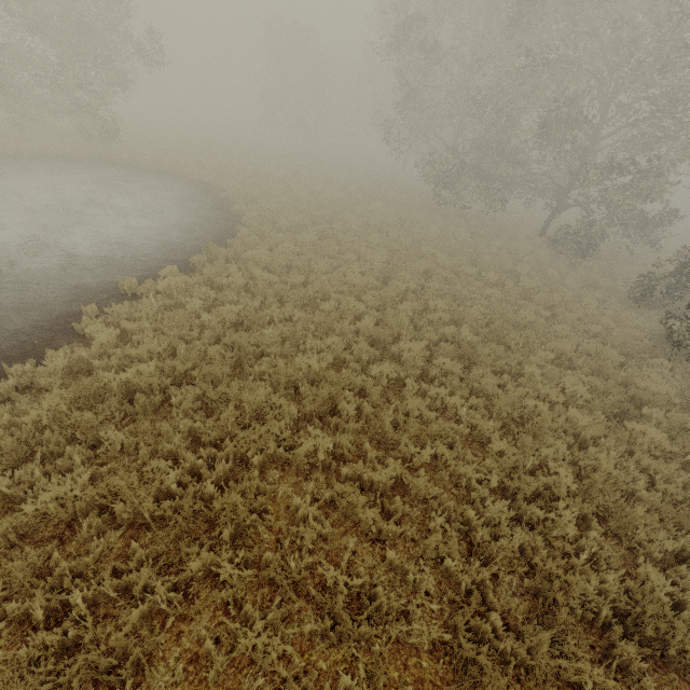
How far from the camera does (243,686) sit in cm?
334

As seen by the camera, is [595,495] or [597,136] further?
[597,136]

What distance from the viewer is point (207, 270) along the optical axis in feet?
32.5

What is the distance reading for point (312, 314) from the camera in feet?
29.2

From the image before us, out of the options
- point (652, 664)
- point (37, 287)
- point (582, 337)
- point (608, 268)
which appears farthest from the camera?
point (608, 268)

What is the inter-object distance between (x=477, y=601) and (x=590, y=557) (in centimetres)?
208

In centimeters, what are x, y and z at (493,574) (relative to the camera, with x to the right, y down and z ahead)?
(203, 314, 473)

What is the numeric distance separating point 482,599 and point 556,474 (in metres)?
3.05

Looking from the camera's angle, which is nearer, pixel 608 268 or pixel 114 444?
pixel 114 444

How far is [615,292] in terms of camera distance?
15.7 meters

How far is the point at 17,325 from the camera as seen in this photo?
720 cm

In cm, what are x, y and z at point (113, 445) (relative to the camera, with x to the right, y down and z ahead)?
(-341, 149, 509)

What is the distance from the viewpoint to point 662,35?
45.2 ft

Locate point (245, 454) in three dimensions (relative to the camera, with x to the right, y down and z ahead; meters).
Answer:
(-1.59, 1.74, 5.50)

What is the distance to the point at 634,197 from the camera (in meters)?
16.5

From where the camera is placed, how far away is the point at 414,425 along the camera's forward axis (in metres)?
6.08

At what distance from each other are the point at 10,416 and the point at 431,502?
20.8 ft

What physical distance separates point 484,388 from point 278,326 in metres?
5.00

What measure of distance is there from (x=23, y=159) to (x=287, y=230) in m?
14.8

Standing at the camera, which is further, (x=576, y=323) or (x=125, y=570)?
(x=576, y=323)

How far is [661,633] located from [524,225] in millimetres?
27495

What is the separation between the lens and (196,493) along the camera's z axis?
15.9 feet

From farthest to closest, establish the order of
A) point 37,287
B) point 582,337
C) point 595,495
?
point 582,337 → point 37,287 → point 595,495
